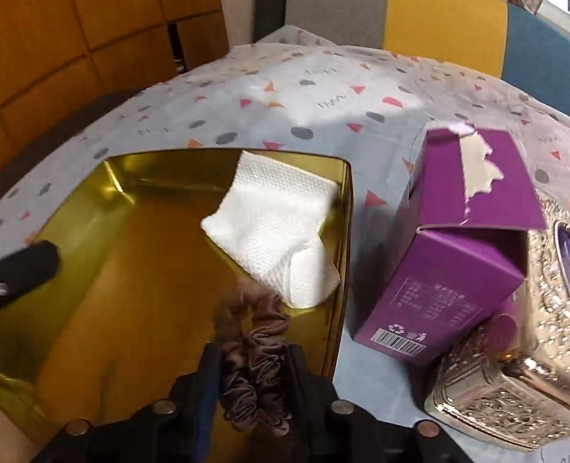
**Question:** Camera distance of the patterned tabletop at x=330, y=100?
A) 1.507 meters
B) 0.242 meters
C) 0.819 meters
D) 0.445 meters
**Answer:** D

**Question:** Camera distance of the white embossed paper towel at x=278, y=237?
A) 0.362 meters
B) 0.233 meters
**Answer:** B

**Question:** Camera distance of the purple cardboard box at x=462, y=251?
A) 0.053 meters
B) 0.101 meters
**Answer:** B

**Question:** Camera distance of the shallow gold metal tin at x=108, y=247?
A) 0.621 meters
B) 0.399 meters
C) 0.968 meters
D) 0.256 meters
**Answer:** D

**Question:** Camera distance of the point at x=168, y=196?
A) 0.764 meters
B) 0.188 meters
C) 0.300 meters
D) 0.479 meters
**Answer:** C

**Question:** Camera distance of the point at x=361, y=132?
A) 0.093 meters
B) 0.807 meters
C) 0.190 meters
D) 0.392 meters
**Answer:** D

